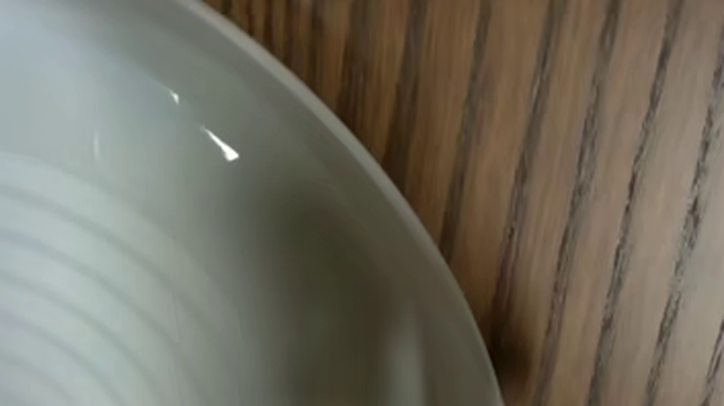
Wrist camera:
### Checking: how far is the surface at (x=72, y=163) from my camera right now in cm?
10.4 cm.

### Camera-to-surface at (x=415, y=327) range in cm?
10.7 cm.

### What's the camera's distance to the surface at (x=343, y=353) in cm?
10.9 cm.

